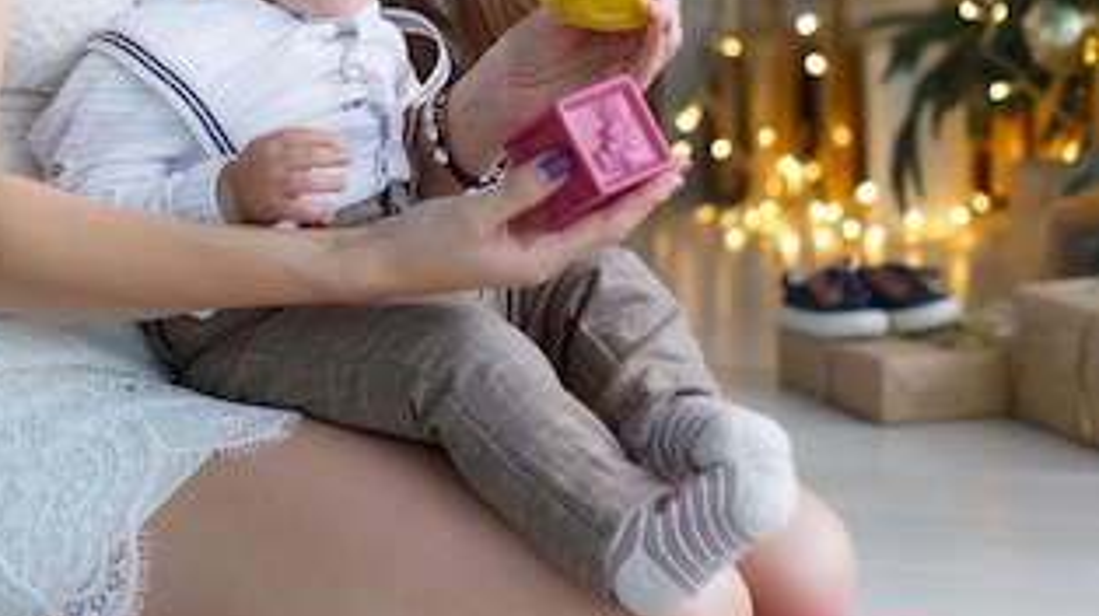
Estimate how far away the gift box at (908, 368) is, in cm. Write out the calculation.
Opposite edges: (777, 372), (1009, 381)
True span ≈ 23.8 cm
Span in the image = sqrt((1009 - 777)^2 + (381 - 372)^2) = 232 px
Focal length ≈ 3100 px
Distance from the camera = focal length * true span / span in the image = 3100 * 23.8 / 232 = 318.0 cm
